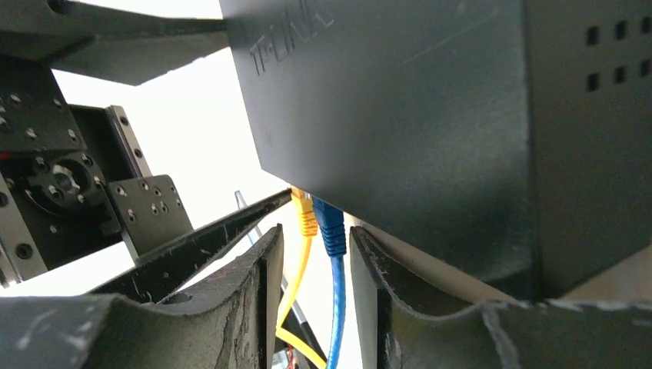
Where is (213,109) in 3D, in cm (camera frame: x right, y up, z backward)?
(-20.0, 13.7, -58.7)

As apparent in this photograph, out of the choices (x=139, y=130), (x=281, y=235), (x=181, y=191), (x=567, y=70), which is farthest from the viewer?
(x=181, y=191)

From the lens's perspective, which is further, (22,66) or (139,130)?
(139,130)

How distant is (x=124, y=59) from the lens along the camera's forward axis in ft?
0.52

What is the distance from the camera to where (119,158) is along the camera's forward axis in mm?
187

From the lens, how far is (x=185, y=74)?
545 mm

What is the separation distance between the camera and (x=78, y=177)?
15.7cm

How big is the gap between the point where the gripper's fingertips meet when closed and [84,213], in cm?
10.7

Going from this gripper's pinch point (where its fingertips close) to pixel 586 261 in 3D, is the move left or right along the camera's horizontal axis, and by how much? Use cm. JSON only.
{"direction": "right", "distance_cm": 4.6}

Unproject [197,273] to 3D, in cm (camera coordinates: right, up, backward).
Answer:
(-5.8, -3.9, -14.8)

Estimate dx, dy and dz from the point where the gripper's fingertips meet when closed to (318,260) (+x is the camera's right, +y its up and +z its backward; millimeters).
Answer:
(-1, -31, -83)

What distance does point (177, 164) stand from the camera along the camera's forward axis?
60.0 cm

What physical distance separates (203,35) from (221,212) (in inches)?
21.69

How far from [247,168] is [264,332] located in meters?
0.35

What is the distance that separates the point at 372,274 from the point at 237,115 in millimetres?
336

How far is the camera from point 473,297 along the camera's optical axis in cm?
8.9

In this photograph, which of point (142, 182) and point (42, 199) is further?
point (142, 182)

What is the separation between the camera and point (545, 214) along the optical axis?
0.159 feet

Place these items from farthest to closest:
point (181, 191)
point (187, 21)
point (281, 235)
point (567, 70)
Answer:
point (181, 191) → point (187, 21) → point (281, 235) → point (567, 70)

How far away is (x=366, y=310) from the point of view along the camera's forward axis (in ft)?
0.32

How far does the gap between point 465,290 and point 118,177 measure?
185 millimetres

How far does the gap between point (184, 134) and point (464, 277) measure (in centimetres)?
58.4

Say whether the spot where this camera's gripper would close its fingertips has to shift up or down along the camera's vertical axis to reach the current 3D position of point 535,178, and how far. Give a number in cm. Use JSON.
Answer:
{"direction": "up", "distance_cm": 2.2}

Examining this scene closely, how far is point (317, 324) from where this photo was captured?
299mm

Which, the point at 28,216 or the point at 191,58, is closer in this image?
the point at 28,216

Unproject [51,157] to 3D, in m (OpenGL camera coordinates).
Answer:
(-0.117, 0.013, -0.140)
